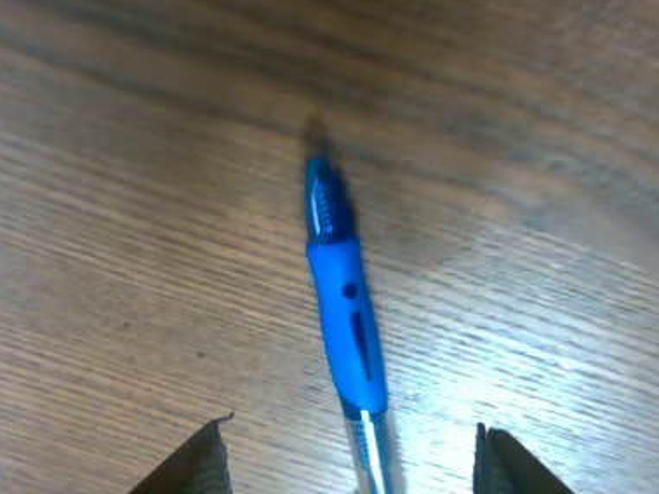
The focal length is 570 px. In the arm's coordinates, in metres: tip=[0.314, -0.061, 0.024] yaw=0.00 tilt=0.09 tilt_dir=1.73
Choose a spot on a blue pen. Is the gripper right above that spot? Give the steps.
Blue pen: pixel (353, 353)
Spot straight below the gripper: (356, 374)
Gap right in the picture ≈ 0.000 m
Gap up in the picture ≈ 0.005 m
Picture right, in the arm's axes = (cos(yaw), sin(yaw)) = (cos(0.00), sin(0.00)) = (1.000, 0.000)
Picture up, in the arm's axes = (-sin(yaw), cos(yaw)) = (0.000, 1.000)
Move = gap right × picture right + gap up × picture up = 0.000 × (1.000, 0.000) + 0.005 × (0.000, 1.000) = (0.000, 0.005) m
New position = tip + move = (0.314, -0.061) + (0.000, 0.005) = (0.314, -0.056) m
Length of the move = √(0.000² + 0.005²) = 0.005 m
Lined up (within 0.02 m)? 0.005 < 0.02, so yes
